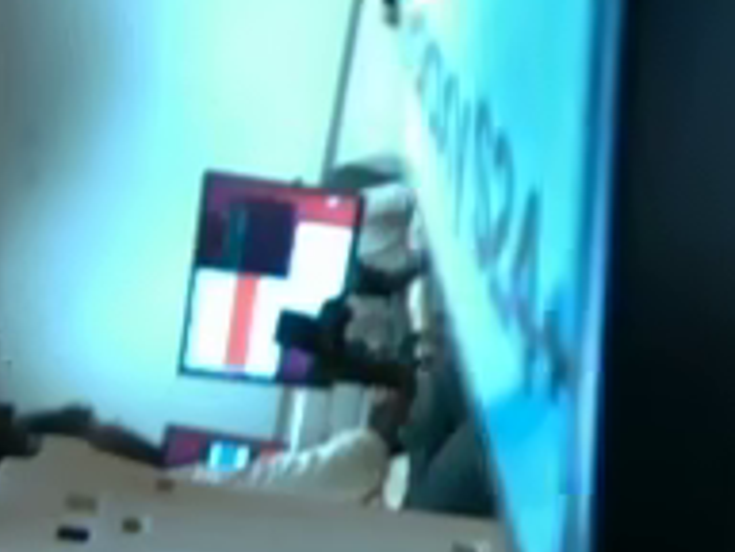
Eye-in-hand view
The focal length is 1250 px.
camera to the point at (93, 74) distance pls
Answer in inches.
148.5in
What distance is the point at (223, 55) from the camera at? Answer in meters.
3.718m
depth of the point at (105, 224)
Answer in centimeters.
390.2cm
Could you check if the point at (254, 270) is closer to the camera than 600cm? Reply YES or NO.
YES
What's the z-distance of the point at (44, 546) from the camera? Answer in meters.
0.347m
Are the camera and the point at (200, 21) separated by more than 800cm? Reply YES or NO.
NO
